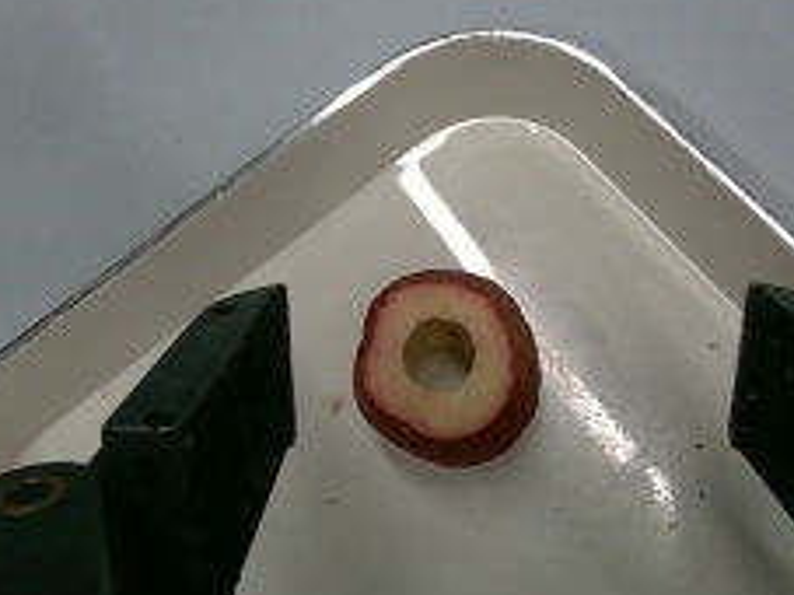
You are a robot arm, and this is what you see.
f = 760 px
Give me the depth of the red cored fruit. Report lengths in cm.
~12.6cm
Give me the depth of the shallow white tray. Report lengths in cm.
~12.1cm
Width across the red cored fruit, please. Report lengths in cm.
~2.8cm
